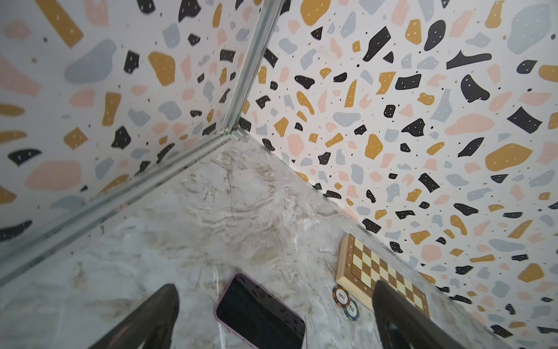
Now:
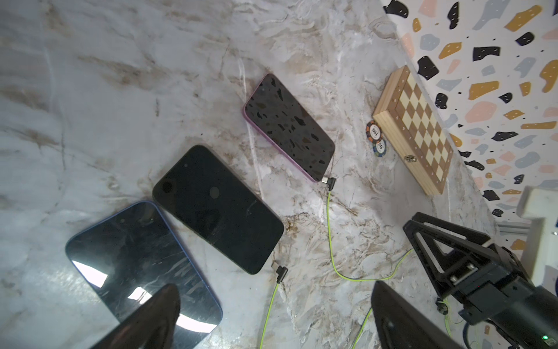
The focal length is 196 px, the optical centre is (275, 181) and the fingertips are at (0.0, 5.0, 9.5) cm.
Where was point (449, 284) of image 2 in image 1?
out of view
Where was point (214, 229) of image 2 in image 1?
out of view
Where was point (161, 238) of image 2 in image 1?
out of view
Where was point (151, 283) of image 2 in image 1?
out of view
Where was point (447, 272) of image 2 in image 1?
out of view
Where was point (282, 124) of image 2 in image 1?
[251, 317]
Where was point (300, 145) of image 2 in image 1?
[270, 334]
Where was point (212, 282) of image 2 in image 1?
out of view
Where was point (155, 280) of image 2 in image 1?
out of view
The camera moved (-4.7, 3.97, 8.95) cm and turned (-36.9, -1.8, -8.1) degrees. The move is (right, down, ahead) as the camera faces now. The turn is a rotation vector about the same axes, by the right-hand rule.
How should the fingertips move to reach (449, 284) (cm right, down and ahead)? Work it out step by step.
Same point in image 1: out of view, so can't triangulate
Depth by eye ≈ 21.3 cm
Right of the camera ≈ 18.9 cm
Down from the camera ≈ 10.4 cm
From the fingertips = (right, down, depth) - fingertips = (18.9, 10.4, 21.3) - (0.0, 5.0, 9.5) = (18.9, 5.4, 11.8) cm
Would the fingertips close on that exact spot? no
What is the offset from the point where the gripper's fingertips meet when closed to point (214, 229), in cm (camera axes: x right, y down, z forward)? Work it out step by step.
Same point in image 1: out of view, so can't triangulate
Depth by eye ≈ 21.2 cm
Right of the camera ≈ -6.6 cm
Down from the camera ≈ 4.9 cm
From the fingertips = (right, down, depth) - fingertips = (-6.6, 4.9, 21.2) - (0.0, 5.0, 9.5) = (-6.6, -0.1, 11.7) cm
Would the fingertips close on that exact spot? no
